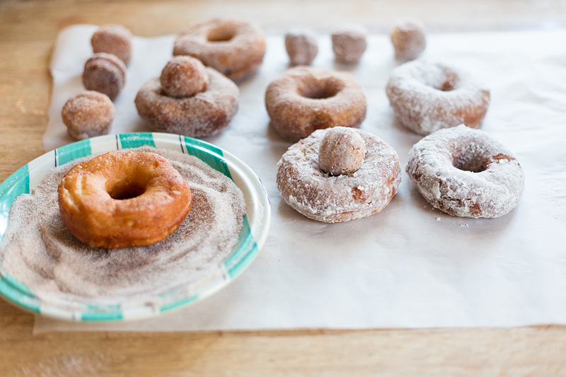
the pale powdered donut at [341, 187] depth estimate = 42.2 cm
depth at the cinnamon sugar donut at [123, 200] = 39.2 cm
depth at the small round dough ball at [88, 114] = 48.8 cm
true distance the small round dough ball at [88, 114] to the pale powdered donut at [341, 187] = 20.8 cm
